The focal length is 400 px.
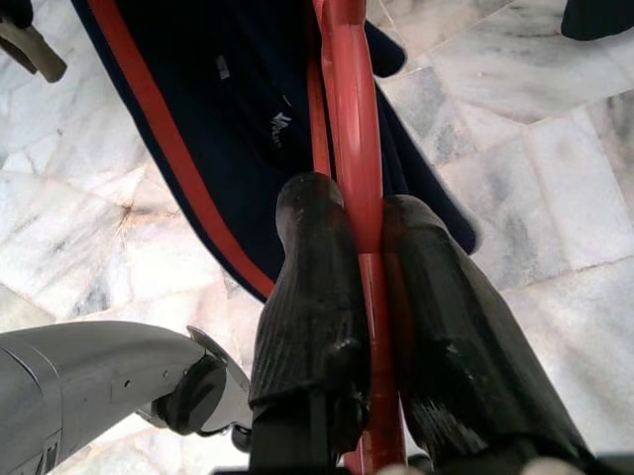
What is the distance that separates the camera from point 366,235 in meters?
0.085

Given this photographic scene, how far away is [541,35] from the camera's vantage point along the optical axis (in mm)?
874

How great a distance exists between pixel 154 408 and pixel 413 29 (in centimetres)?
97.8

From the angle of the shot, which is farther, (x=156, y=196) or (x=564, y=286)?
(x=156, y=196)

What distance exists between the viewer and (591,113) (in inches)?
30.71

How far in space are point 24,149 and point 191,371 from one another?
1225 millimetres

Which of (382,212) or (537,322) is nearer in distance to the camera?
(382,212)

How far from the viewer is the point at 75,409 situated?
0.255 metres

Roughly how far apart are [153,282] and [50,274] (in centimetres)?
31.4

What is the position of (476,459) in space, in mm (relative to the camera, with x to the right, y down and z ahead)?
(24, 34, 60)

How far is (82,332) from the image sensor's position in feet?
0.942

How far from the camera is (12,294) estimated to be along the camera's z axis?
39.95 inches

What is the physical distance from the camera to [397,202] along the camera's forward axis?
0.090m

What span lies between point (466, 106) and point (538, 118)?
0.144m

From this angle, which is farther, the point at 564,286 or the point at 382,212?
the point at 564,286

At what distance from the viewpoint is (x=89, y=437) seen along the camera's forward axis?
0.899 ft

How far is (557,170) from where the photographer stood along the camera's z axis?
29.75 inches

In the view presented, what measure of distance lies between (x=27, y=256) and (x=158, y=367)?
37.76 inches

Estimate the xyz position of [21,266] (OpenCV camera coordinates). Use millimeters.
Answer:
(-778, 88, 1041)

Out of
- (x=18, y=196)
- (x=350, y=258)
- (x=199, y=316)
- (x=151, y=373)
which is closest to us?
(x=350, y=258)

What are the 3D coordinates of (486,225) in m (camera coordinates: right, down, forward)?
(0.322, -0.015, 0.756)

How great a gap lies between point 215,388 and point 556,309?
576 mm

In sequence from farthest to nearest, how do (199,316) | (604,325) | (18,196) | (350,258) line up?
(18,196) > (199,316) > (604,325) > (350,258)
